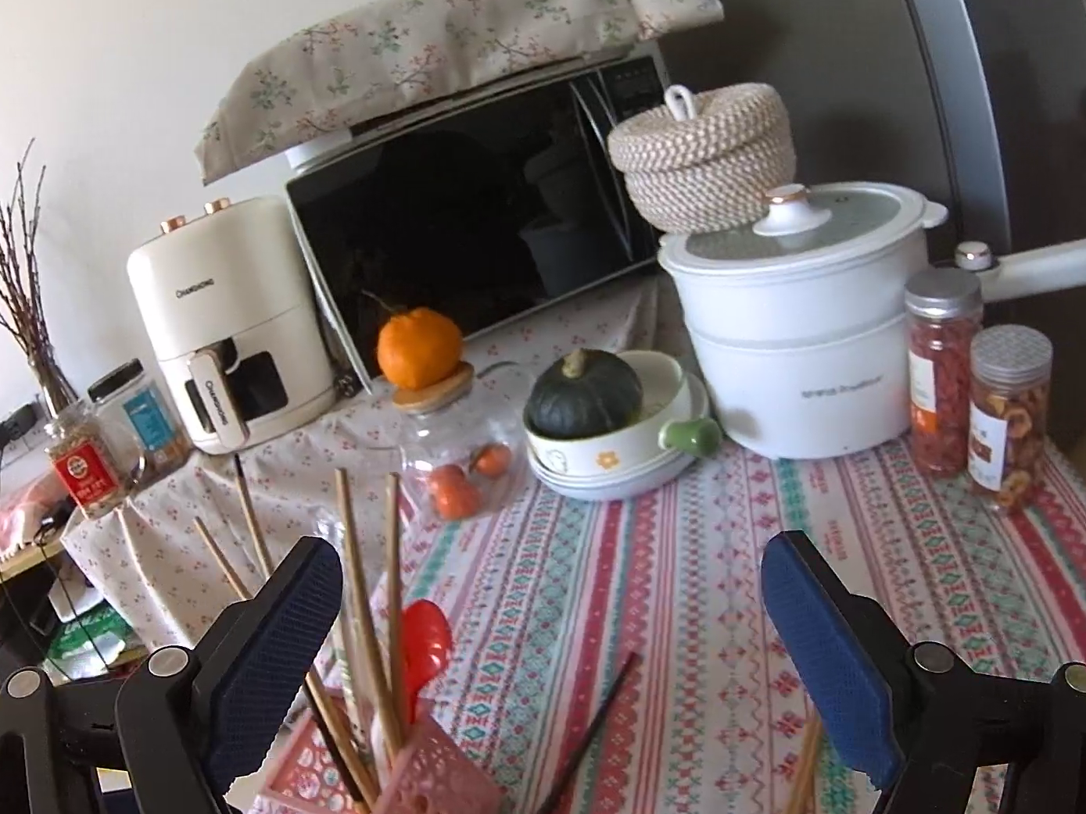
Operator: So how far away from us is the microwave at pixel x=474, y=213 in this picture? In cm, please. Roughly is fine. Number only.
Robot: 63
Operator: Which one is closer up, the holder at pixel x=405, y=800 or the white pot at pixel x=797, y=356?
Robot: holder
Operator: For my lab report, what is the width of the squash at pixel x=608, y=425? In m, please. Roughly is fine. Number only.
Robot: 0.10
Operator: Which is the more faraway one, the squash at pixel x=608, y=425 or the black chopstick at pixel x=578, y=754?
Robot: squash
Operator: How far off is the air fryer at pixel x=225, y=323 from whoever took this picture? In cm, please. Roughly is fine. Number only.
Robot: 61
